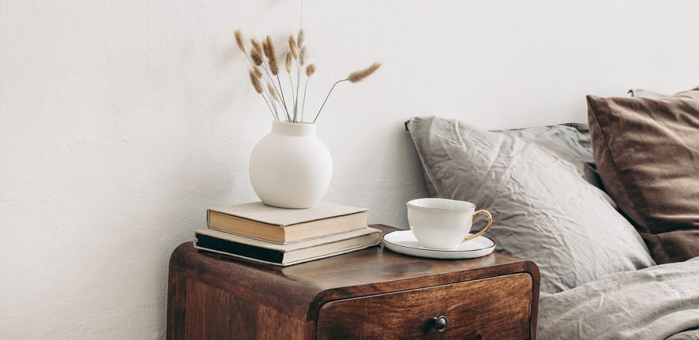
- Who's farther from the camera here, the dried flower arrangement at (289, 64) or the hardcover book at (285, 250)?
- the dried flower arrangement
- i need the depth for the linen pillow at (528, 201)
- 5.1ft
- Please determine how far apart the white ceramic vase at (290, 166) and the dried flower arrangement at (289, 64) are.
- 0.6ft
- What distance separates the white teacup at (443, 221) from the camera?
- 4.3ft
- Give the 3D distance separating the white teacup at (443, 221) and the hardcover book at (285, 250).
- 0.7ft
